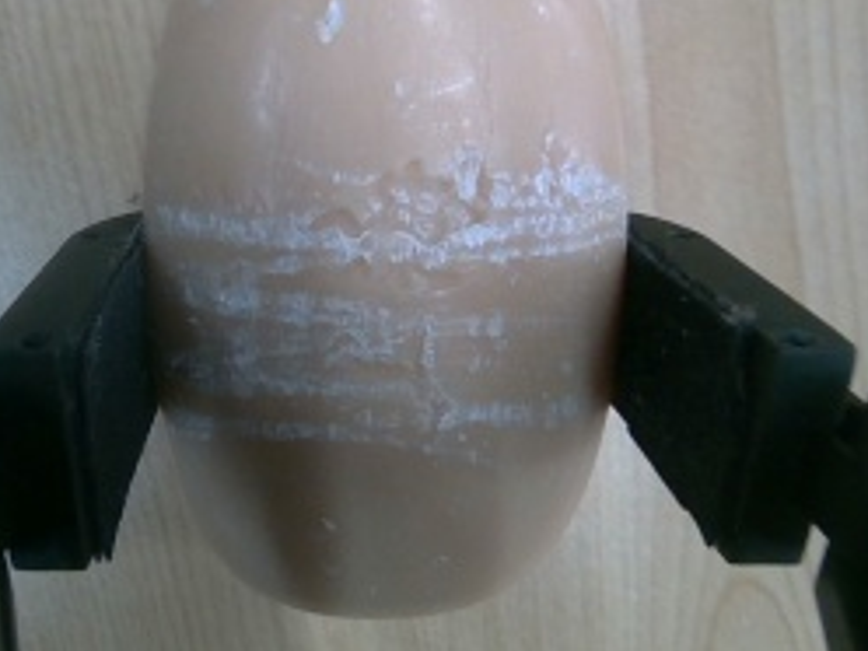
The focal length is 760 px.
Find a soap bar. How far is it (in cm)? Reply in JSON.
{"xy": [386, 201], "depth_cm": 7.1}
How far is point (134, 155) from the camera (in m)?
0.11
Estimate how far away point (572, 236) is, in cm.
7.7
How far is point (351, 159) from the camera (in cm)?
7.1
